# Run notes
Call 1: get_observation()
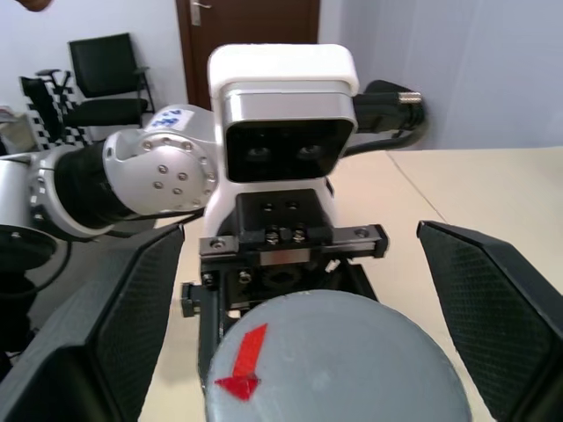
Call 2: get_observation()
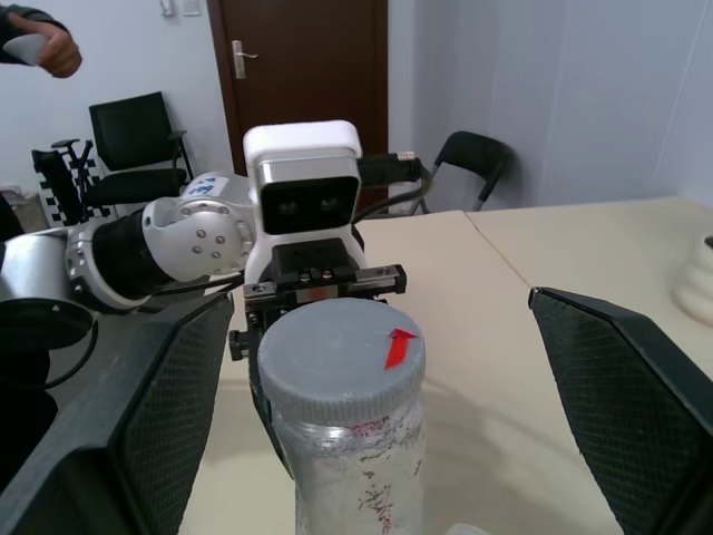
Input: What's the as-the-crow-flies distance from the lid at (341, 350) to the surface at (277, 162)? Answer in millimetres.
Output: ~92 mm
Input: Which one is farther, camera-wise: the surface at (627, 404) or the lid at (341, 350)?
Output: The lid at (341, 350)
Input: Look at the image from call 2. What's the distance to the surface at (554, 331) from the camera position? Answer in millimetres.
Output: ~93 mm
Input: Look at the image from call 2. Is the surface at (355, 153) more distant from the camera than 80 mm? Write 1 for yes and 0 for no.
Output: 1
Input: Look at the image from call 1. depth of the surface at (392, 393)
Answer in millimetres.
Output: ~65 mm
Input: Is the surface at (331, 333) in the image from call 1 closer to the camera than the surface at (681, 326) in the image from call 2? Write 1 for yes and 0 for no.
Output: 1
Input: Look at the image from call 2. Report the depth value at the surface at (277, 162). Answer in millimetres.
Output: ~178 mm
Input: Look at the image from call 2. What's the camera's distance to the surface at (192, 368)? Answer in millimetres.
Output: ~78 mm
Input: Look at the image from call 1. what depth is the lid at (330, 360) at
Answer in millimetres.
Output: ~68 mm
